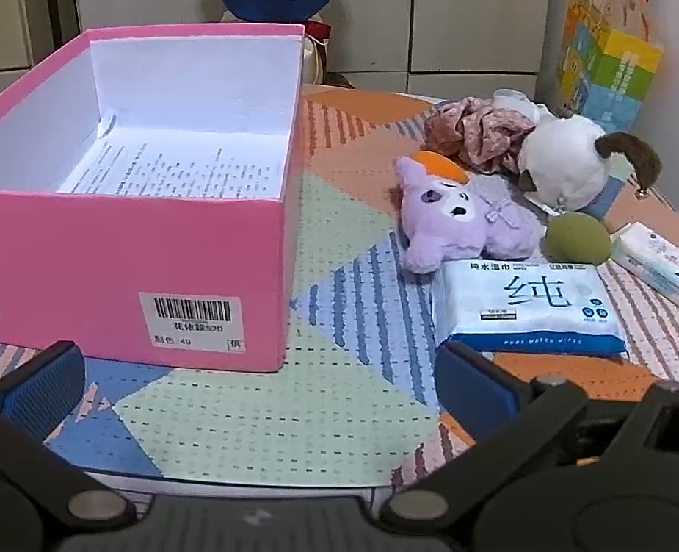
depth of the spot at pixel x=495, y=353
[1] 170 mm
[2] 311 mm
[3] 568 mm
[2]
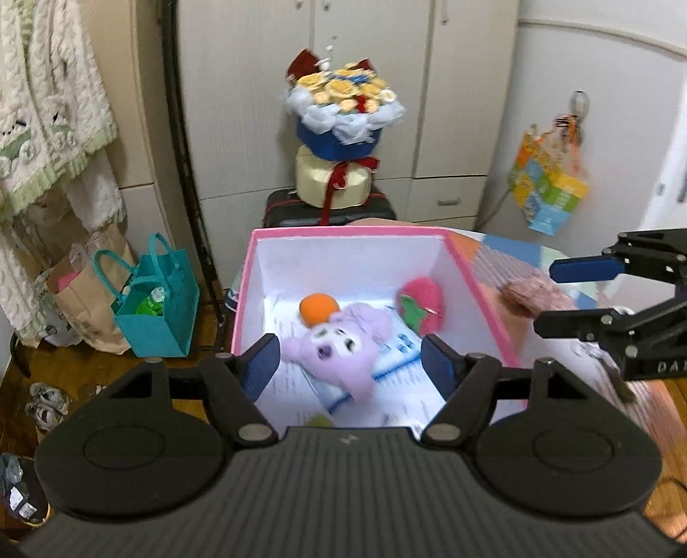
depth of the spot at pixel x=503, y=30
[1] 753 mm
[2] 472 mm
[1]
